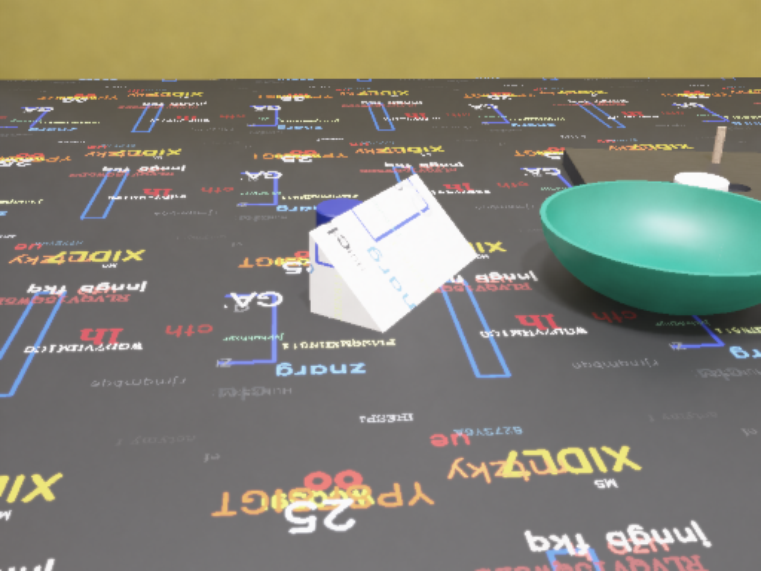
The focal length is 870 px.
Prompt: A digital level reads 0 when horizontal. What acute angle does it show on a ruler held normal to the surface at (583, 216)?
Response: 34 degrees

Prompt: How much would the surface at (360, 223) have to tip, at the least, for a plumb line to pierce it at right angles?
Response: 45 degrees

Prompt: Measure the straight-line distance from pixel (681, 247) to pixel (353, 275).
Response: 20.9 centimetres

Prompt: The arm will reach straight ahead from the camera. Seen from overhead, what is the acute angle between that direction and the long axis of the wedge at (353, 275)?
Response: 29 degrees

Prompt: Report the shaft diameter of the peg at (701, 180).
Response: 3.4 centimetres

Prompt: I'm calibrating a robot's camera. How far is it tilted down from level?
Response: 25 degrees

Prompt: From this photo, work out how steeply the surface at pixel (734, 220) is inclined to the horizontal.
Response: 61 degrees

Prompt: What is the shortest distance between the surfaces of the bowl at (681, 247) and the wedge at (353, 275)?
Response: 4.8 centimetres

